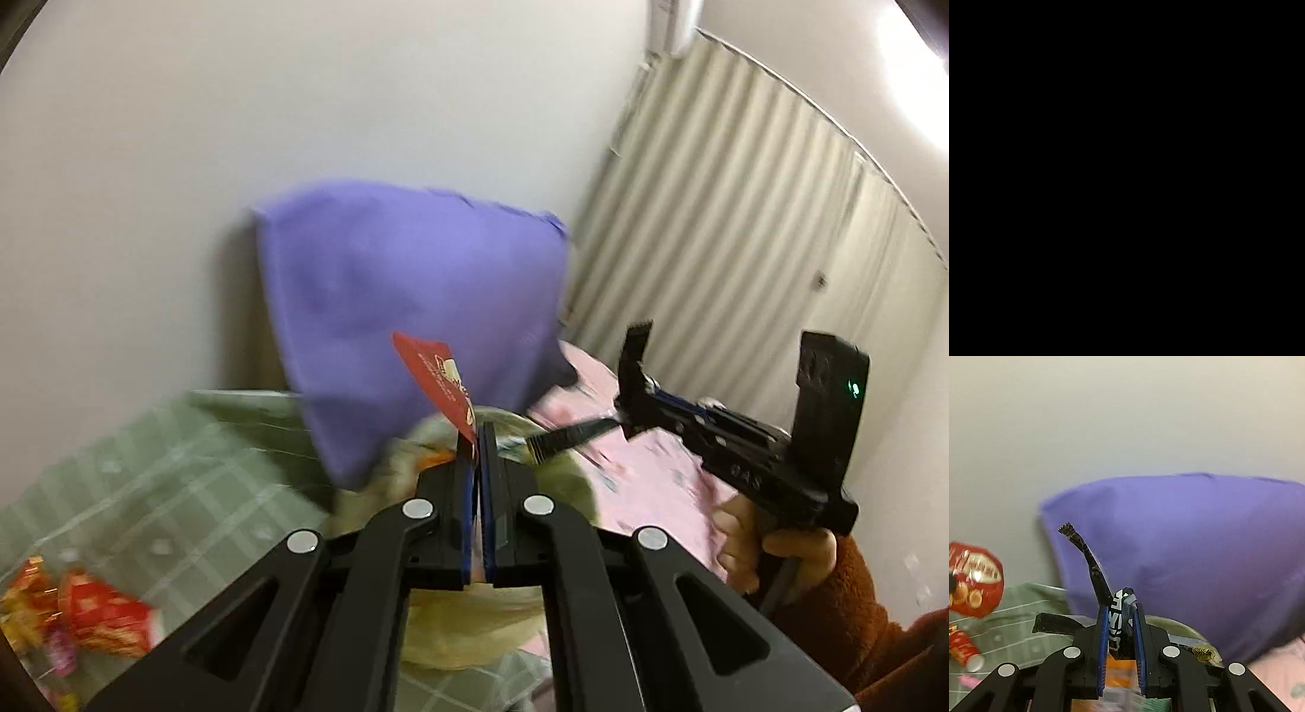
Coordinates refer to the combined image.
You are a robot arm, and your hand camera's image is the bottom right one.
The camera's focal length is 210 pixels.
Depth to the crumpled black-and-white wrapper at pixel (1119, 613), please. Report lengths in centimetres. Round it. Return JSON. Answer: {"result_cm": 11}
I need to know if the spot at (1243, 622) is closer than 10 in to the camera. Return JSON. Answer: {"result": false}
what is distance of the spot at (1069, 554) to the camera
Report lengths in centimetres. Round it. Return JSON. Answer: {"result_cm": 37}
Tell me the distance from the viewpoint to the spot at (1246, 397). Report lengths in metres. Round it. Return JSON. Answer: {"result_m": 0.46}
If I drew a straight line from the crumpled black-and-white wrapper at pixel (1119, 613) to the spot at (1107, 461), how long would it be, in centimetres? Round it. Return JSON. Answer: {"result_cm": 36}
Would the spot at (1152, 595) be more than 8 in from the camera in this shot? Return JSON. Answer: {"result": true}
